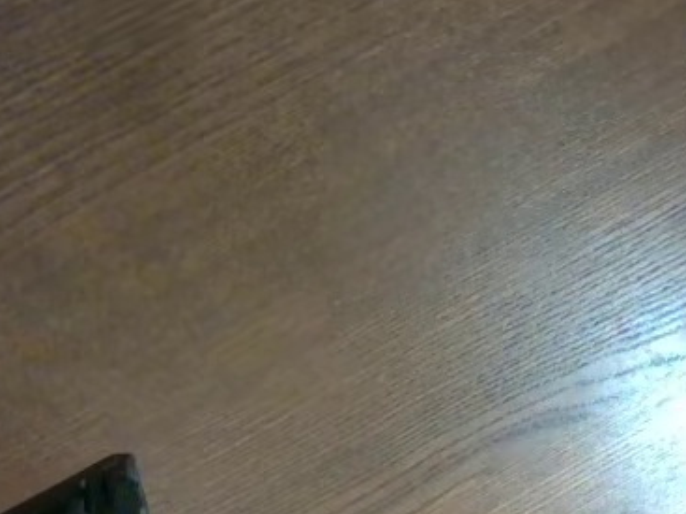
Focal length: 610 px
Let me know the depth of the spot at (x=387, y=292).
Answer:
22.9 centimetres
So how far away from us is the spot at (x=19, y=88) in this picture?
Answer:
21.1 centimetres
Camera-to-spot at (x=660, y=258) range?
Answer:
23.0 centimetres
